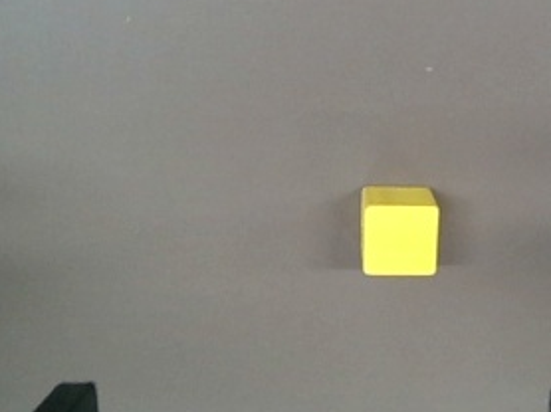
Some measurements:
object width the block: 5 centimetres.
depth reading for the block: 52 centimetres.
